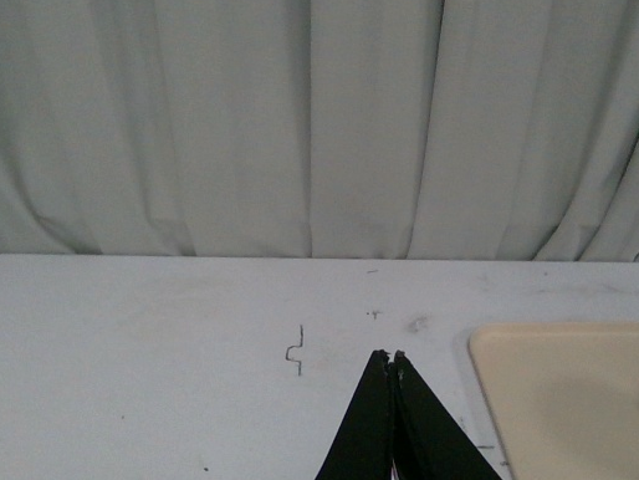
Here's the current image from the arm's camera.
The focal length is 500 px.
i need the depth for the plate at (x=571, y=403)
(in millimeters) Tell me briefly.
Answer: From the lens, the plate at (x=571, y=403) is about 420mm away.
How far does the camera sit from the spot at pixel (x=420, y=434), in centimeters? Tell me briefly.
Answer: In camera coordinates, the spot at pixel (x=420, y=434) has a depth of 7.4cm.
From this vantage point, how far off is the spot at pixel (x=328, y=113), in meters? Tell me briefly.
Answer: The estimated depth of the spot at pixel (x=328, y=113) from the camera is 0.499m.
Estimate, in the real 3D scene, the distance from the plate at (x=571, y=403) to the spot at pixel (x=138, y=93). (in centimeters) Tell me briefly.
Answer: The distance of the plate at (x=571, y=403) from the spot at pixel (x=138, y=93) is about 50.1cm.
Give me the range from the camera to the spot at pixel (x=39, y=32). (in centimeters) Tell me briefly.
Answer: The depth of the spot at pixel (x=39, y=32) is 46.1cm.
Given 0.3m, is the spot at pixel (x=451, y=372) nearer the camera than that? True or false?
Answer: False
